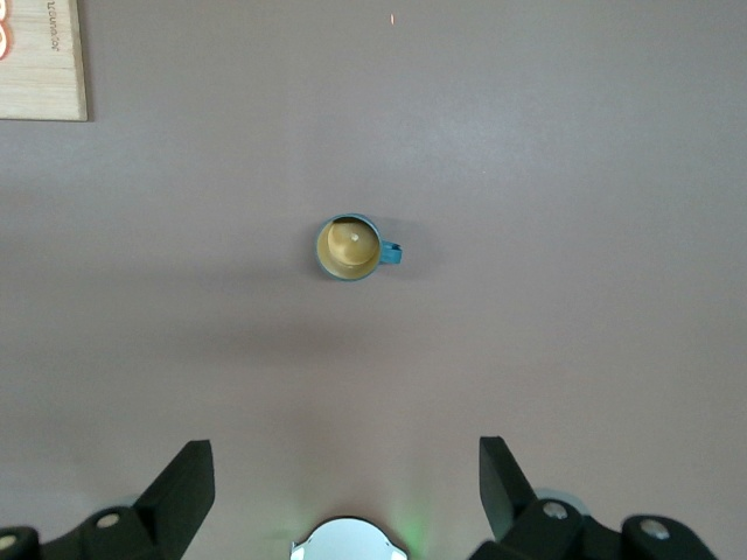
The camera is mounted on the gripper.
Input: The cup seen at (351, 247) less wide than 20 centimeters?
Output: Yep.
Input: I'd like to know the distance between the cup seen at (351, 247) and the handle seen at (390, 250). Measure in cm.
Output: 7.2 centimeters.
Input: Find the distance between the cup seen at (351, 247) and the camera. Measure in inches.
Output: 24.5 inches.
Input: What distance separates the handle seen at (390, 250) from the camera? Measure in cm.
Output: 57.1 centimeters.
